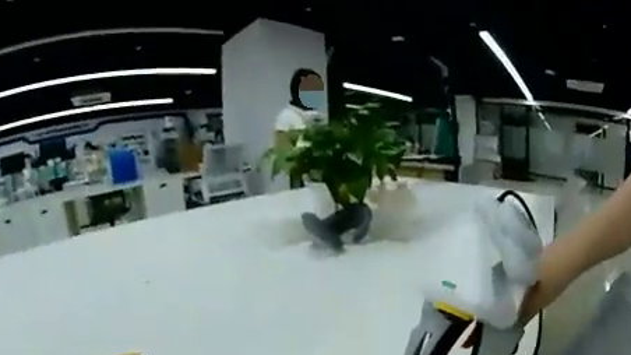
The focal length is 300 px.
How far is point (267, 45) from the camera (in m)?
2.832
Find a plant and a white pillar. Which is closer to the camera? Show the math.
Plant: pixel (341, 154), depth ≈ 68.7 cm
White pillar: pixel (260, 58), depth ≈ 285.2 cm
Comparison: 68.7 < 285.2
Answer: plant
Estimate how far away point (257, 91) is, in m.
2.991
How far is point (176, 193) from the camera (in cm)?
257.1
